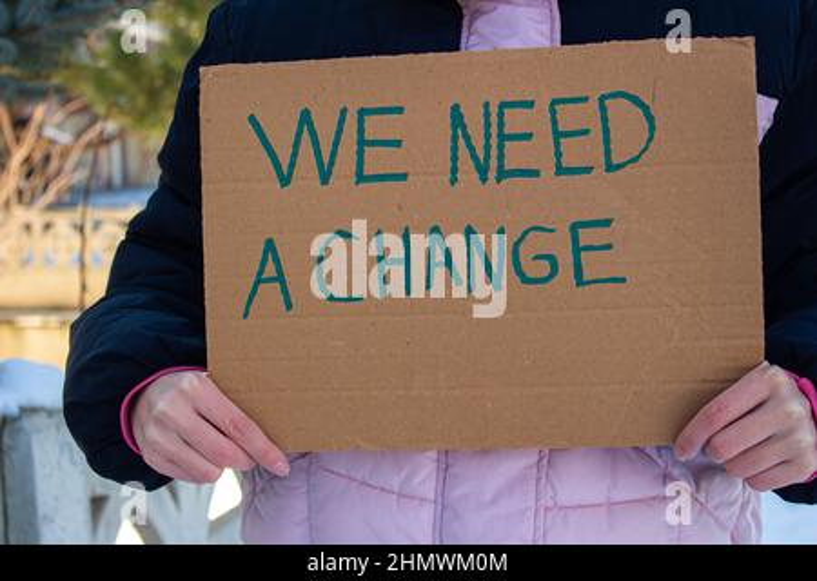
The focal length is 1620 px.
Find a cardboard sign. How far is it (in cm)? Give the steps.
Position in the image: (480, 242)
Edge pixels: (207, 264), (757, 226)
Apparent size = √((757 − 207)² + (264 − 226)²) = 551 px
Real size ≈ 40.0 cm
Depth = focal length × real size ÷ apparent size = 1620 × 40.0 ÷ 551 = 117.6 cm
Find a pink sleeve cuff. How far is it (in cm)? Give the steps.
Position in the image: (133, 400)
Edge pixels: (122, 436), (169, 367)
Apparent size = √((169 − 122)² + (436 − 367)²) = 83 px
Real size ≈ 6.3 cm
Depth = focal length × real size ÷ apparent size = 1620 × 6.3 ÷ 83 = 123.0 cm
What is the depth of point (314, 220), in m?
1.19
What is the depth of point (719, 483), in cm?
123.4
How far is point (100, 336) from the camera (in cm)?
126.2
